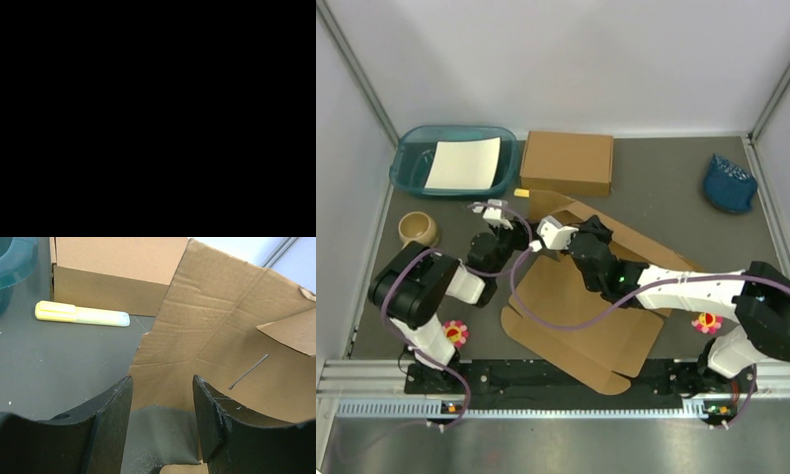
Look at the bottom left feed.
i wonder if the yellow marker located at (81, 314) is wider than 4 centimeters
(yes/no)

no

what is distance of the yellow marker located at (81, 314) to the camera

25.1 centimeters

